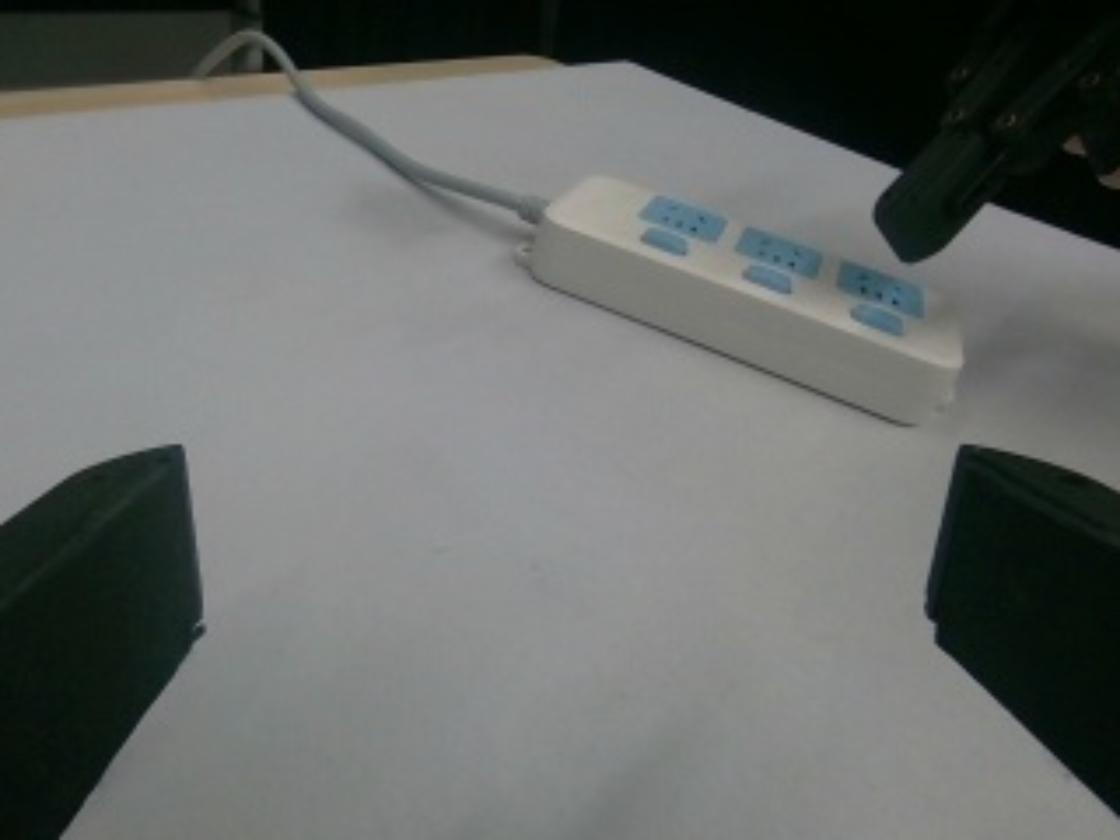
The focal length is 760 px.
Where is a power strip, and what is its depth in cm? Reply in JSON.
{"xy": [810, 316], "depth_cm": 27.6}
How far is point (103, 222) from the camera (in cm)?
29.8
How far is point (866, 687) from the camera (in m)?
0.19
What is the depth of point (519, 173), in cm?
41.4
